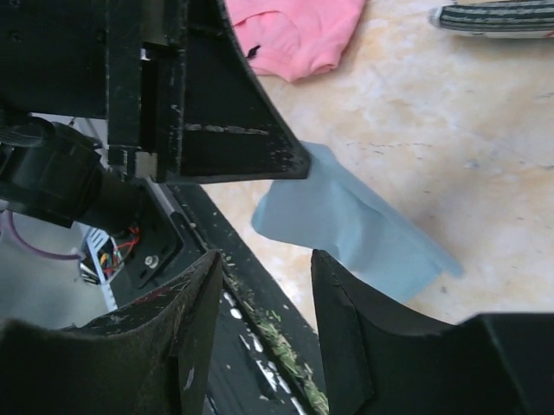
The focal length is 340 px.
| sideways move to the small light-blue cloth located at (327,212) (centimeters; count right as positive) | +3 |
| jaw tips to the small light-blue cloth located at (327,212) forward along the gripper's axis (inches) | 2 |
